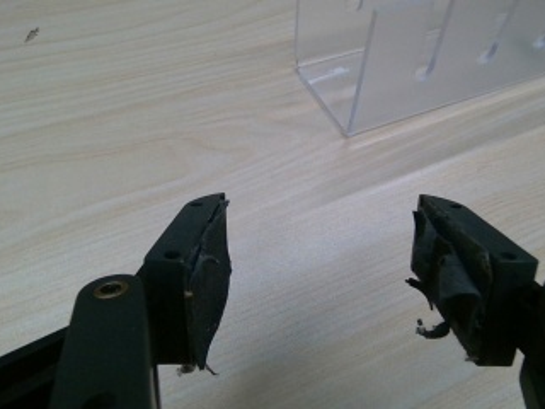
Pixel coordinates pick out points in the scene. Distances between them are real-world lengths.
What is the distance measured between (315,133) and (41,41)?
7.61 inches

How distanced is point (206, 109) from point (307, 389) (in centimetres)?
15.1

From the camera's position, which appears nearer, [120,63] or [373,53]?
[373,53]

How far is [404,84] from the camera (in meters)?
0.177

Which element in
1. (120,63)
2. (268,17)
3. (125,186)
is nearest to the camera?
(125,186)

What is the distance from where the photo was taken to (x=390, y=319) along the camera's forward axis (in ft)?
0.467

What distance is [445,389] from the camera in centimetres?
12.8

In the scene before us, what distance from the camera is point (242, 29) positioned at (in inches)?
10.02

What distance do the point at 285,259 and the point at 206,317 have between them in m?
0.080

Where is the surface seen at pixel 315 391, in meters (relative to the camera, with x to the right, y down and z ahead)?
(0.015, 0.066, 0.129)

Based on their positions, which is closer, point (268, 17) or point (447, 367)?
point (447, 367)

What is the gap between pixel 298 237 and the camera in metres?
0.163

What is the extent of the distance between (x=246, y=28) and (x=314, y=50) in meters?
0.062

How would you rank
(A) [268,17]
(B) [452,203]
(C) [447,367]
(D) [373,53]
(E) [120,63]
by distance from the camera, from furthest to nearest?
(A) [268,17] → (E) [120,63] → (D) [373,53] → (C) [447,367] → (B) [452,203]

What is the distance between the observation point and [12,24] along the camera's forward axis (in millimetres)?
259

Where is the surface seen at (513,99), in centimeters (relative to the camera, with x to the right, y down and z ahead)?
(14.4, -6.3, 21.3)

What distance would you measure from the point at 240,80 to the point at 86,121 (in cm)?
8.9

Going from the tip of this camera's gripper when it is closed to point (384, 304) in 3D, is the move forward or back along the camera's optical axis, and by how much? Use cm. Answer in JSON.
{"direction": "forward", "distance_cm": 3.3}

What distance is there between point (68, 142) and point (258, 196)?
0.105 m

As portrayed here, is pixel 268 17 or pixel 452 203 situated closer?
pixel 452 203

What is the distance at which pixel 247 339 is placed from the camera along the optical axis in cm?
13.9

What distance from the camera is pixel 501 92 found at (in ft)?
0.709

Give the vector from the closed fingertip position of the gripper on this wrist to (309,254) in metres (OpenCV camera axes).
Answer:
(0.000, 0.014, 0.046)

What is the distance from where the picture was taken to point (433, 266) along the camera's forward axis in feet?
0.295

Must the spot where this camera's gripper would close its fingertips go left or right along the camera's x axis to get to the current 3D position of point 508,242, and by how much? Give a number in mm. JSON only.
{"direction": "right", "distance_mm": 33}

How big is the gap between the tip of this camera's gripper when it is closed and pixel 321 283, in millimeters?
46

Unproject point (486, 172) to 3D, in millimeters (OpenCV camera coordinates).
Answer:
(109, -16, 183)
